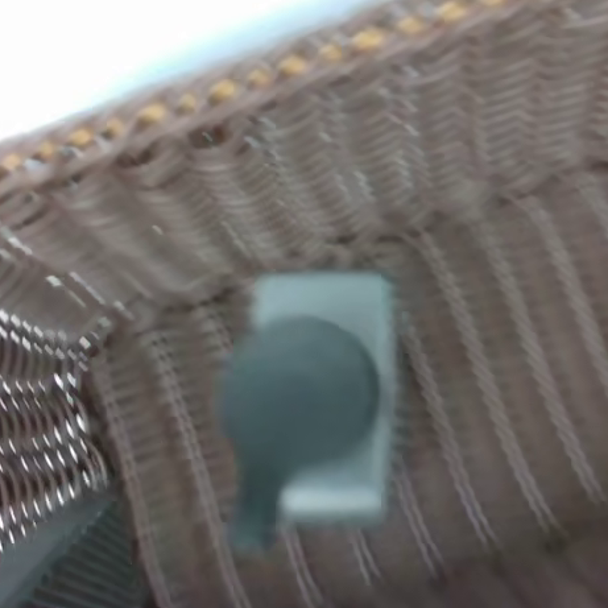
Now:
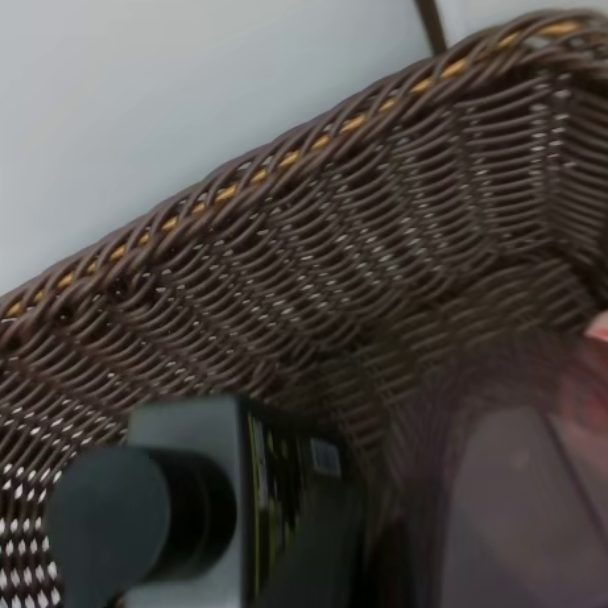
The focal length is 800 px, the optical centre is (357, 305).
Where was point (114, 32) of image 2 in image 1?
out of view
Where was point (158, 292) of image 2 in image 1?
[247, 142]
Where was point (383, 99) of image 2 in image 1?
out of view
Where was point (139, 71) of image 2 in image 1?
out of view
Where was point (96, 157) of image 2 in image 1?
out of view
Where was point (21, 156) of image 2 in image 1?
out of view
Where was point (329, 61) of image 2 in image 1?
out of view
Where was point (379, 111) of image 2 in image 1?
out of view
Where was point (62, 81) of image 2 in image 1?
out of view
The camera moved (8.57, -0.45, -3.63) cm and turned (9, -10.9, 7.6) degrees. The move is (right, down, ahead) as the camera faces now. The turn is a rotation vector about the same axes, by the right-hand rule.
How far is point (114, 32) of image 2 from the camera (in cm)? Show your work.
Match in image 1: out of view, so can't triangulate
Depth by eye ≈ 27.7 cm
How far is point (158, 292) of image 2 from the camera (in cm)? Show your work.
Match in image 1: (247, 142)
Lens distortion: small
Without the rotation = (247, 142) rotated by (-9, 10.9, -7.6) degrees = (389, 276)
Parallax in x = 389 − 158 = 231 px
Pixels from centre = 389 − 357 = 32 px
Depth = (focal length × move right − pixels from centre × move ahead) / parallax = (800 × 8.57 − 32 × (-3.63)) / 231 = (6856 − (-116.16)) / 231 = 6972.16 / 231 = 30.2 cm
